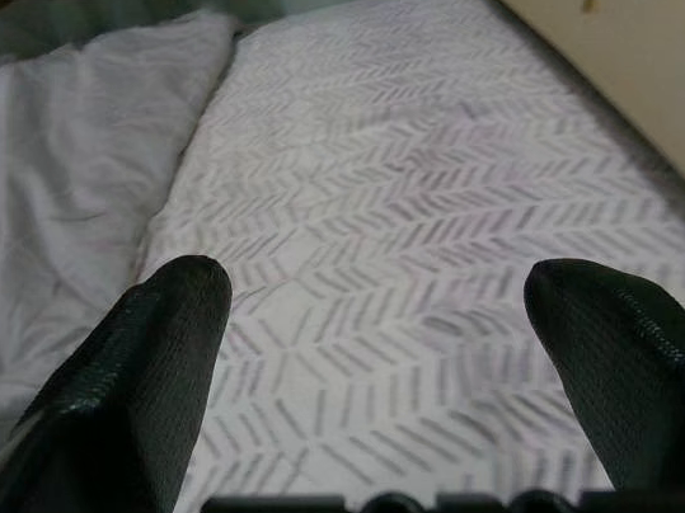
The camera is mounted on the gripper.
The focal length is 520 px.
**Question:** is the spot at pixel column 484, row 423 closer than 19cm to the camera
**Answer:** No

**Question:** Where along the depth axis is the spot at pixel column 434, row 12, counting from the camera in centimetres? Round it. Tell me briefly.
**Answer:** Looks like 79cm.

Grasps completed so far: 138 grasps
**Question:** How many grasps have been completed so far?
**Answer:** 138 grasps

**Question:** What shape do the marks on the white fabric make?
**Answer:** zigzag rows, like herringbone

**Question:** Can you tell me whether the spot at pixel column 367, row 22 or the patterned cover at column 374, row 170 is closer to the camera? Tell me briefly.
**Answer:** The patterned cover at column 374, row 170 is nearer the lens.

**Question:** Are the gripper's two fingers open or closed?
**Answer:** open

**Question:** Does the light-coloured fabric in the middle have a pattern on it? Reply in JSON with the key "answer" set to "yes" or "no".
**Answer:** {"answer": "yes"}

